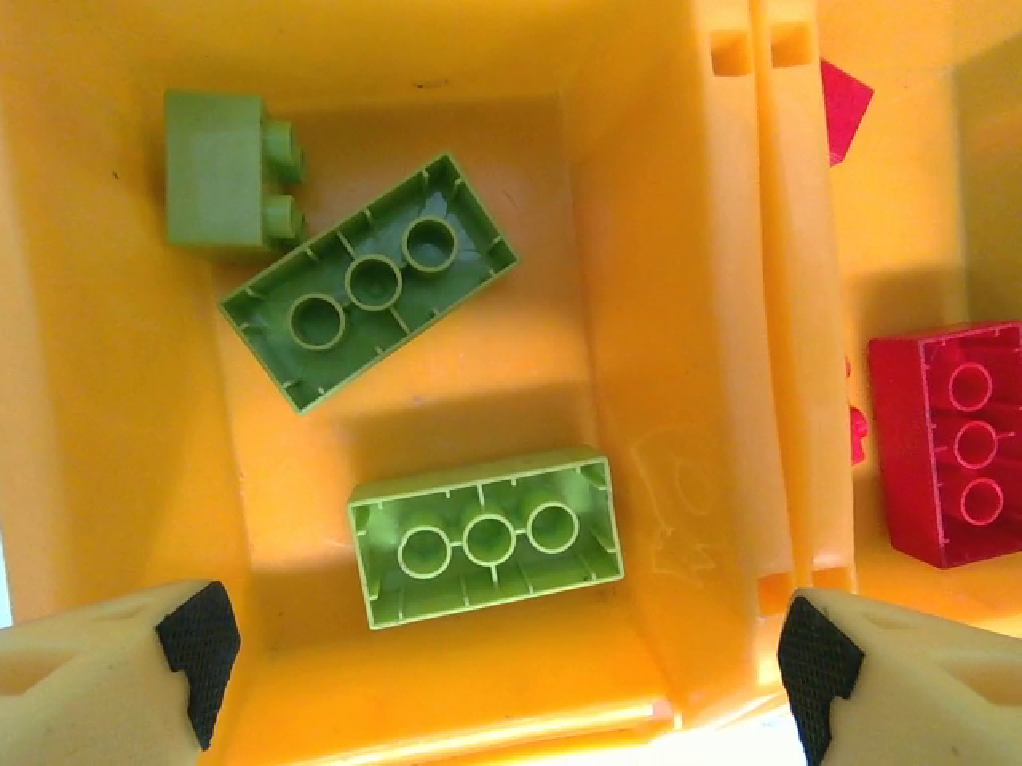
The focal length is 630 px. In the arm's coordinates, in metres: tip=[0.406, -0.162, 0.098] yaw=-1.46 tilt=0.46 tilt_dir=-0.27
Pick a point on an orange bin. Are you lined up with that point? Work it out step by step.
Orange bin: pixel (641, 142)
Where the gripper would land: (460, 521)
Gap right in the image ≈ 0.030 m
Gap up in the image ≈ 0.081 m
Image right, in the arm's axes = (cos(yaw), sin(yaw)) = (cos(-1.46), sin(-1.46)) = (0.111, -0.994)
Image up, in the arm's axes = (-sin(yaw), cos(yaw)) = (0.994, 0.111)
Move = gap right × image right + gap up × image up = 0.030 × (0.111, -0.994) + 0.081 × (0.994, 0.111) = (0.084, -0.021) m
New position = tip + move = (0.406, -0.162) + (0.084, -0.021) = (0.490, -0.183) m
Distance to move = √(0.084² + (-0.021)²) = 0.087 m
Lined up (within 0.02 m)? 0.087 ≥ 0.02, so no
